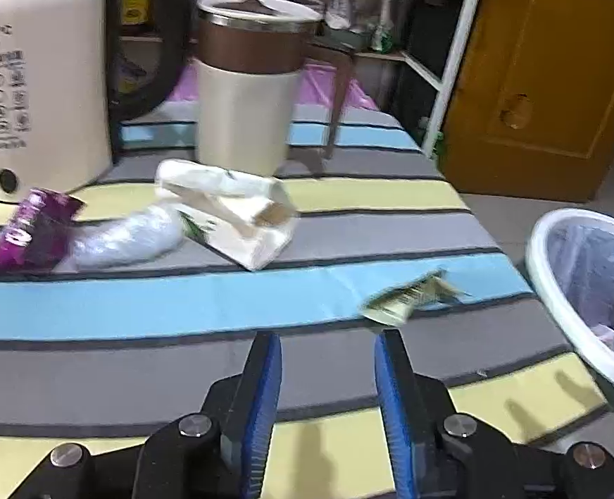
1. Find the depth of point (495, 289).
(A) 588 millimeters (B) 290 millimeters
(B) 290 millimeters
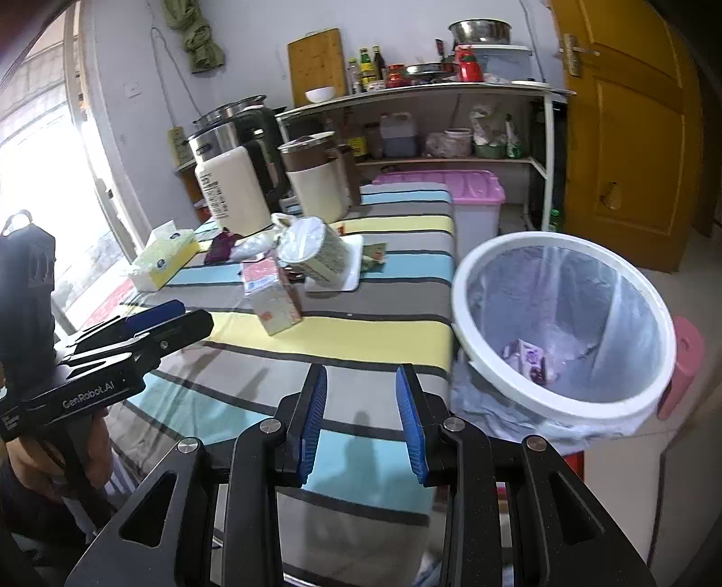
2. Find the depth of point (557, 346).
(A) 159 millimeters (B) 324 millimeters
(B) 324 millimeters
